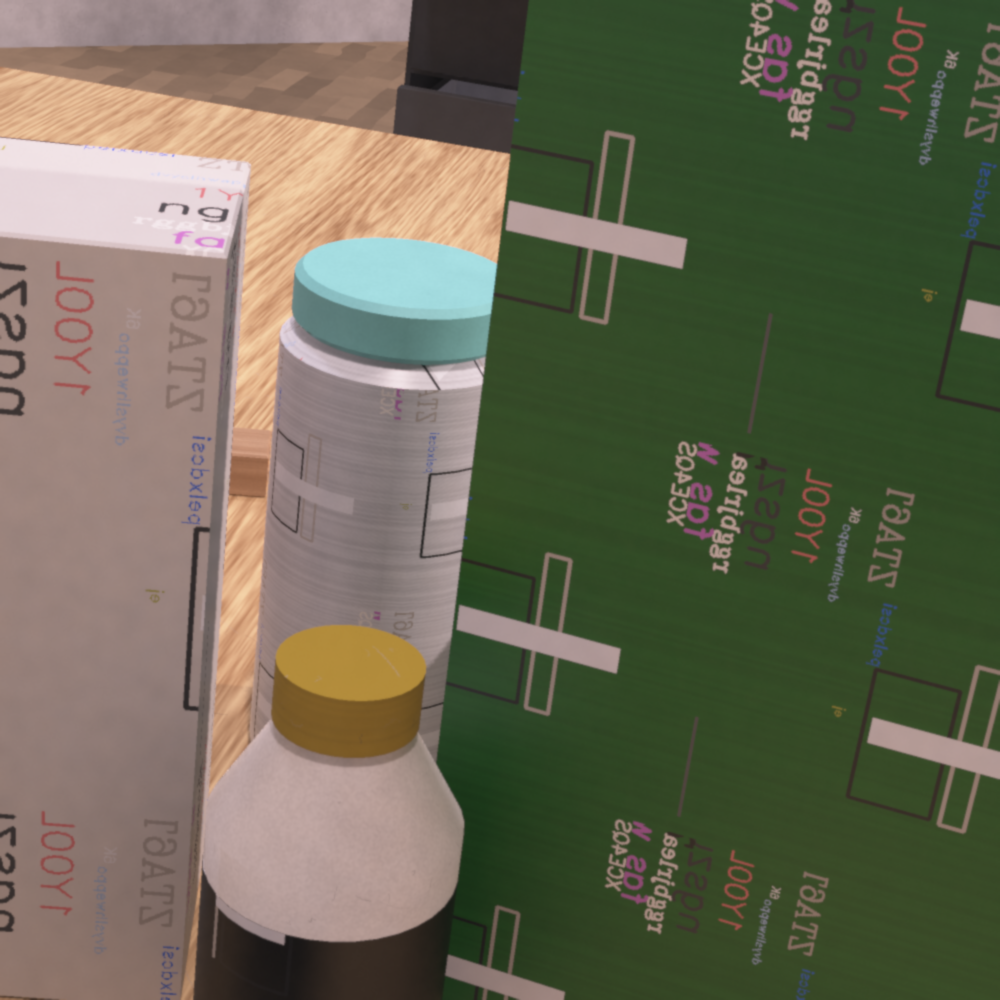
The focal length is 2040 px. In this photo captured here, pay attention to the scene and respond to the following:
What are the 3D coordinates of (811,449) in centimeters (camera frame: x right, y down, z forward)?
(6.0, -1.0, 39.3)

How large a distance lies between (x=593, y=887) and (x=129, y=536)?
12.7cm

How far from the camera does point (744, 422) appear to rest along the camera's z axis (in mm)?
396

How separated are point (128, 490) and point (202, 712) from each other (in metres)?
0.067

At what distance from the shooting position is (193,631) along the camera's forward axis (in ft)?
1.446

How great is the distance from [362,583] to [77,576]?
0.377 ft

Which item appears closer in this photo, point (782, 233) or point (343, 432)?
point (782, 233)

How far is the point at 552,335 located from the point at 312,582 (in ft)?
0.524

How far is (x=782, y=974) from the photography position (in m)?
0.439

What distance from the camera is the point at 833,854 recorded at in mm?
424

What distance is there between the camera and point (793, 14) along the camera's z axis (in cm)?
36.4

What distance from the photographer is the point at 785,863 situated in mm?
429

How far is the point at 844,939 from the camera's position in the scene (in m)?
0.431

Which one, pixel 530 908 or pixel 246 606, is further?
pixel 246 606

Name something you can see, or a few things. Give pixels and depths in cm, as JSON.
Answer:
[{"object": "jar", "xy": [373, 451], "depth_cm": 51.9}]

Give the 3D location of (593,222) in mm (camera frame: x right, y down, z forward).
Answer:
(18, -53, 391)

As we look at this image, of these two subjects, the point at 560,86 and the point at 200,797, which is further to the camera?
the point at 200,797

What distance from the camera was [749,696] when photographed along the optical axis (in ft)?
1.369
